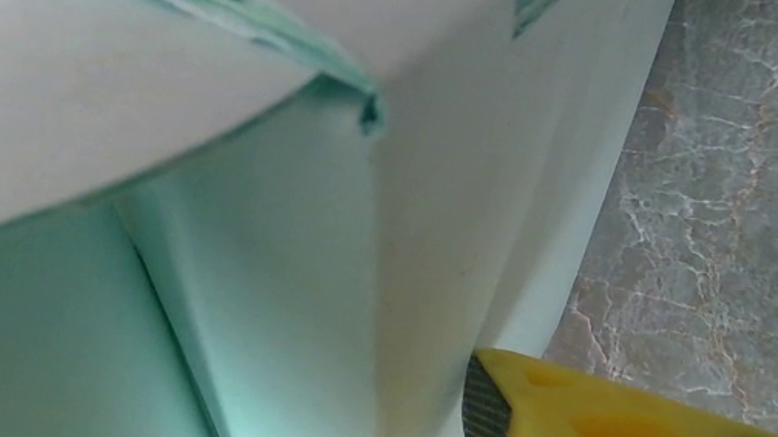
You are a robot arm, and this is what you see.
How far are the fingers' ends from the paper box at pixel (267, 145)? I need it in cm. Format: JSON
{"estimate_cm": 6}

